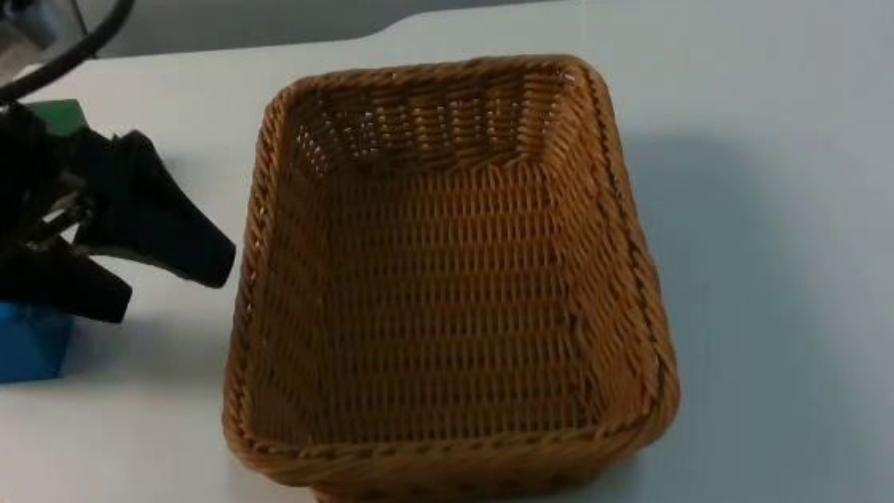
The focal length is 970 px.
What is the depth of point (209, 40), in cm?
81.3
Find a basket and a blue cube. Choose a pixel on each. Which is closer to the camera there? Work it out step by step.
Basket: pixel (431, 451), depth: about 40.0 cm
Blue cube: pixel (3, 342), depth: about 51.6 cm
Comparison: 40.0 < 51.6
Closer to the camera: basket
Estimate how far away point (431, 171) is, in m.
0.620
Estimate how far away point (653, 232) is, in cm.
56.7
